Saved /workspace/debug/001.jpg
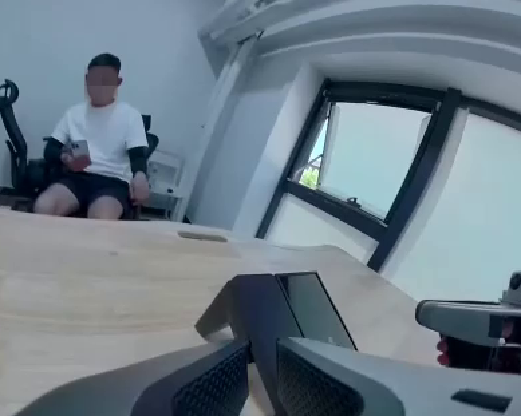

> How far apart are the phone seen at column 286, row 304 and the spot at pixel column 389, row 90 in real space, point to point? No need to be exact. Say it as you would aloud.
one thousand four hundred eighty-two millimetres
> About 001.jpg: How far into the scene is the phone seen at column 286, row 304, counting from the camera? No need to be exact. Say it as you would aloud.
one hundred fifty-eight millimetres
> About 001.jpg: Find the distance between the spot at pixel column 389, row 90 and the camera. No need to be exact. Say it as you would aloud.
one thousand ninety-five millimetres
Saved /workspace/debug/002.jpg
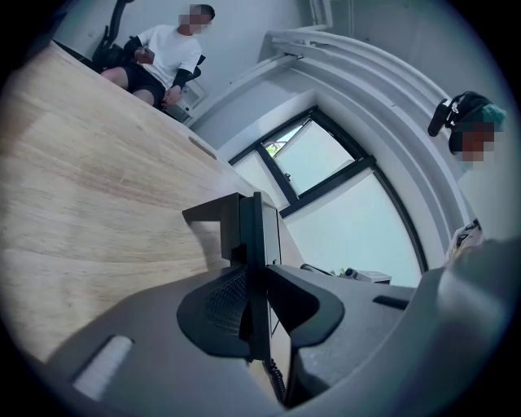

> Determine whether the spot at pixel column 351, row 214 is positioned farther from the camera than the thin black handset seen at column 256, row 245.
yes
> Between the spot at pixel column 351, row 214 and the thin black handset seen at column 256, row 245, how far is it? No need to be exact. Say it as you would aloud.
one thousand two hundred twenty-three millimetres
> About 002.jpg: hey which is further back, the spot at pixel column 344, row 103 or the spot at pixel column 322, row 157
the spot at pixel column 322, row 157
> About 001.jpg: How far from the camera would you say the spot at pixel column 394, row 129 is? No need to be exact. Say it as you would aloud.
one thousand one hundred seventy-four millimetres
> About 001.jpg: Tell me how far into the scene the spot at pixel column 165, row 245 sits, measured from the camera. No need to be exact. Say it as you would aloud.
three hundred thirty-six millimetres
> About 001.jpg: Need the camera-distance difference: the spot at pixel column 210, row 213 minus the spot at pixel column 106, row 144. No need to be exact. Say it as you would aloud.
nine hundred one millimetres
